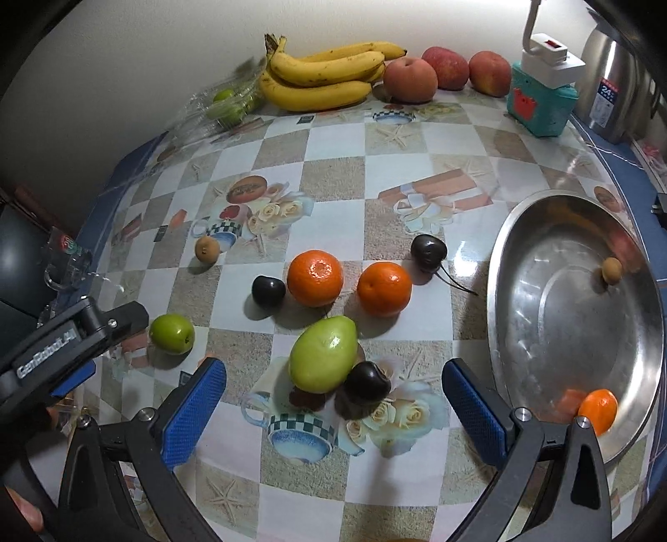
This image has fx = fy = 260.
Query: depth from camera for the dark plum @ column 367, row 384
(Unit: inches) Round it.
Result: Estimated at 6 in.
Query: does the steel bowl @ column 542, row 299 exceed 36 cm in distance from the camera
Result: no
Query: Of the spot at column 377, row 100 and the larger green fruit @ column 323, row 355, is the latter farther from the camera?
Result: no
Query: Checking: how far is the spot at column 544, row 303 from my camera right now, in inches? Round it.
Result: 6 in from the camera.
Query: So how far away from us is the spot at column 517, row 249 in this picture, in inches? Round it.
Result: Looks like 6 in.
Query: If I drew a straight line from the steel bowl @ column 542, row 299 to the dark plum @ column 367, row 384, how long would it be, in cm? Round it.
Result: That's roughly 15 cm.
